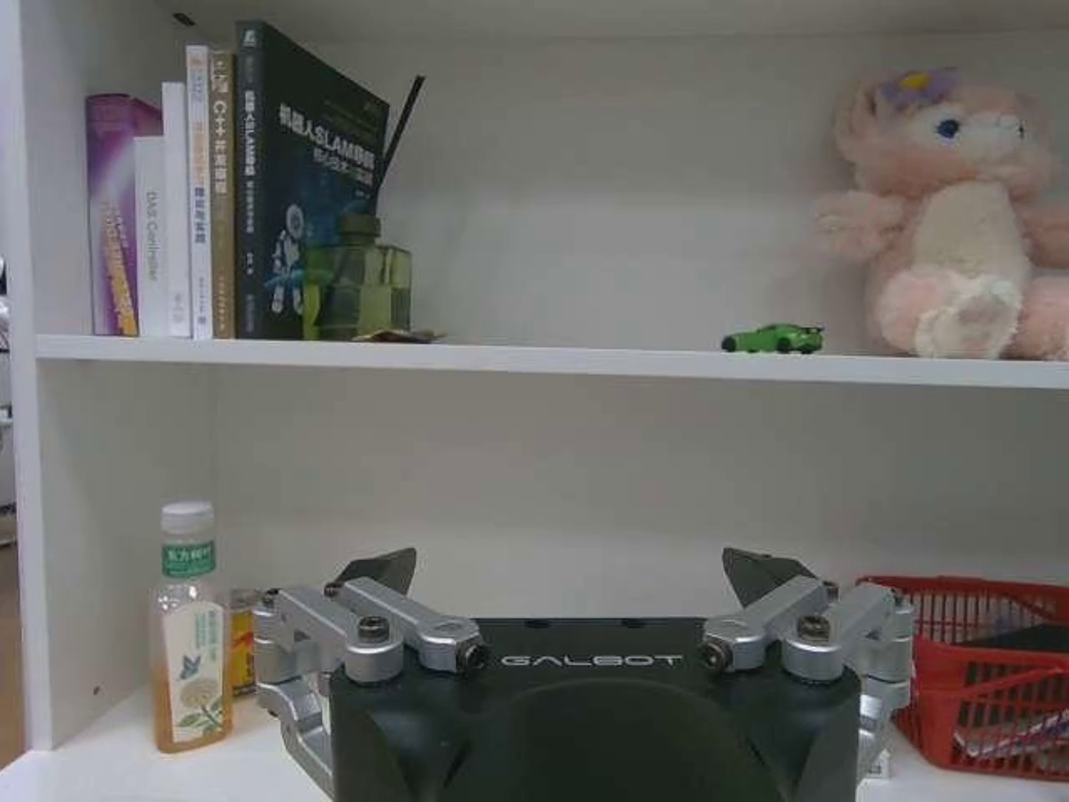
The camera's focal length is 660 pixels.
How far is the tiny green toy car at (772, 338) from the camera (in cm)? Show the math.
Real size ≈ 7.8 cm
Opposite edges: (724, 338), (824, 338)
Size in pixels = 824 - 724 = 100 px
Depth = focal length * real size / size in pixels = 660 * 7.8 / 100 = 51.5 cm
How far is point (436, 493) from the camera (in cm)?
73.9
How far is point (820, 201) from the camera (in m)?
0.581
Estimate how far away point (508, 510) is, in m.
0.733
